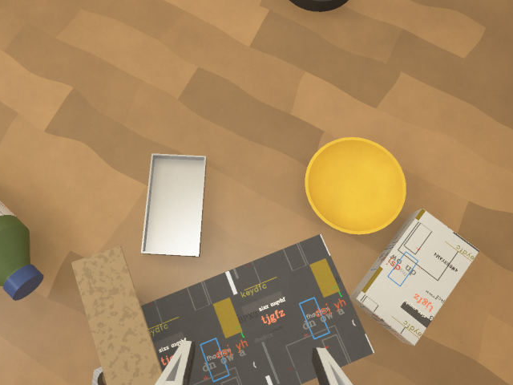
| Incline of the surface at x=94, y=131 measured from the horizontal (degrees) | 0° |
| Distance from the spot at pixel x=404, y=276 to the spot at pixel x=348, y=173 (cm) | 11 centimeters |
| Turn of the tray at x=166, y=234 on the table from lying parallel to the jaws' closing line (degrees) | 90° |
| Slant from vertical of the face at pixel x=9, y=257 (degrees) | 42° |
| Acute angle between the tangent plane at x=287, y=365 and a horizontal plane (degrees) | 0° |
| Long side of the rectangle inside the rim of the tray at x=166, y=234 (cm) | 10 centimeters |
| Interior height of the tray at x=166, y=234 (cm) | 1 centimeter |
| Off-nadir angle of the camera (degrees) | 14° |
